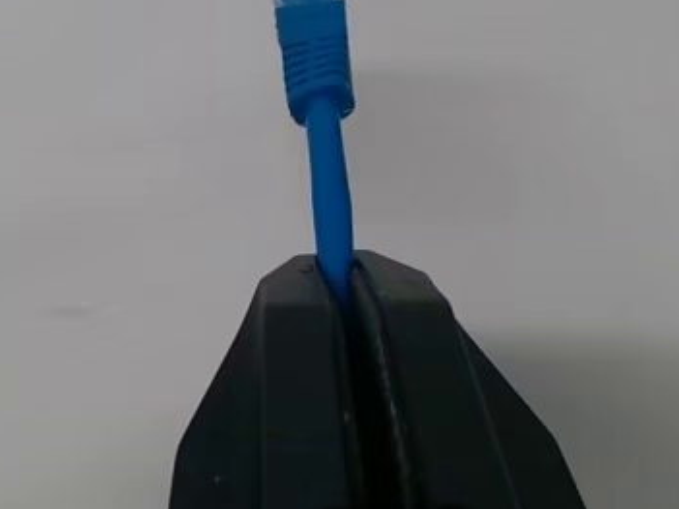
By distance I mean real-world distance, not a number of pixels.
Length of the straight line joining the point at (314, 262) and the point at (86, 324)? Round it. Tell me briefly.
Just about 7 cm.
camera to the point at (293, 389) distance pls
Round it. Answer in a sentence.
The camera is 7 cm from the point at (293, 389).
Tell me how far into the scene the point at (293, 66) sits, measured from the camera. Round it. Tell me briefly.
Estimated at 11 cm.
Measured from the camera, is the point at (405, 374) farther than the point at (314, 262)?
No.
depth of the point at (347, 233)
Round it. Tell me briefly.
9 cm from the camera.
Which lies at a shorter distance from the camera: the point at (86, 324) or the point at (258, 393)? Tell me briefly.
The point at (258, 393), I think.
